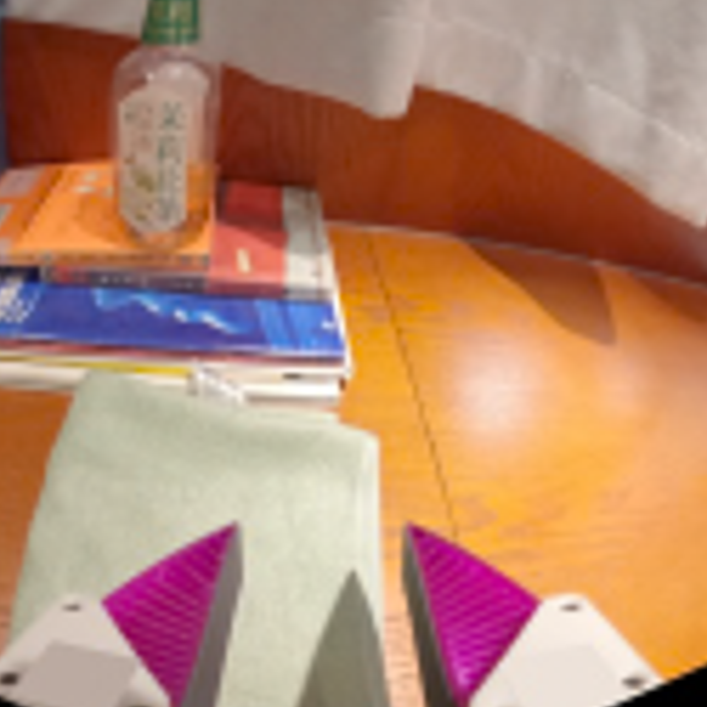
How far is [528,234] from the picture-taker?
1.765 ft

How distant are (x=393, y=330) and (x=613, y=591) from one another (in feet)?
0.860

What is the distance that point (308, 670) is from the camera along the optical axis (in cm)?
19.0

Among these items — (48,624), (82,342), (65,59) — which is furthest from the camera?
(65,59)

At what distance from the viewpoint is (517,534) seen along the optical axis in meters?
0.289

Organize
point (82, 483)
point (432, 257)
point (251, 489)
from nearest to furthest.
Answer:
point (82, 483) < point (251, 489) < point (432, 257)

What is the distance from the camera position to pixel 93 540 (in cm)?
20.4

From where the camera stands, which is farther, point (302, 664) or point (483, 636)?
point (302, 664)

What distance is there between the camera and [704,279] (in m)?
0.644

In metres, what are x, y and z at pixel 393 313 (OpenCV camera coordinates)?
(0.033, -0.033, 0.411)

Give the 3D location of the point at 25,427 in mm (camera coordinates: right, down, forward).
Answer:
(-203, 48, 257)

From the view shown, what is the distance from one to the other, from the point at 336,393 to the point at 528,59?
0.329 m

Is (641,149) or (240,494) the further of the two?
(641,149)

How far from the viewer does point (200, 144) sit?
10.65 inches

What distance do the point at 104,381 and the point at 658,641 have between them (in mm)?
398

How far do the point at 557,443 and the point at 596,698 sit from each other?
30.8cm

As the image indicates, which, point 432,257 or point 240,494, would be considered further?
point 432,257

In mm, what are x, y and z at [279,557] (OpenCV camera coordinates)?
(-35, 102, 231)

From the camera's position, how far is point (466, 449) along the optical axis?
1.080 ft

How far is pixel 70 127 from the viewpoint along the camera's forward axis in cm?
36.0

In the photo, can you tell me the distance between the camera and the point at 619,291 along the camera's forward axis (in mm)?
544

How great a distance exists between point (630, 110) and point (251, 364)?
35.5 cm

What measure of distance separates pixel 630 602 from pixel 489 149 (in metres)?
0.422
